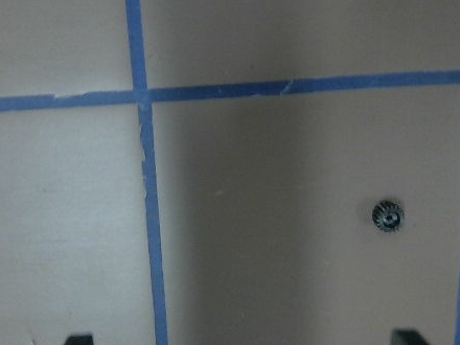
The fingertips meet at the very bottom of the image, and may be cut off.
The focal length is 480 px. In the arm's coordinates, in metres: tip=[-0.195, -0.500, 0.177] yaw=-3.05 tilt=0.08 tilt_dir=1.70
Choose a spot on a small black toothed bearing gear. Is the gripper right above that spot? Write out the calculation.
Small black toothed bearing gear: at (388, 213)
Going straight down, the gripper lands at: (218, 190)
Gap right in the picture ≈ 0.127 m
Gap up in the picture ≈ -0.020 m
Picture right, in the arm's axes = (cos(yaw), sin(yaw)) = (cos(-3.05), sin(-3.05)) = (-0.996, -0.091)
Picture up, in the arm's axes = (-sin(yaw), cos(yaw)) = (0.091, -0.996)
Move = gap right × picture right + gap up × picture up = 0.127 × (-0.996, -0.091) + (-0.020) × (0.091, -0.996) = (-0.128, 0.008) m
Target = tip + move = (-0.195, -0.500) + (-0.128, 0.008) = (-0.323, -0.492) m
Length of the move = √((-0.128)² + 0.008²) = 0.128 m
Lined up (within 0.02 m)? 0.128 ≥ 0.02, so no
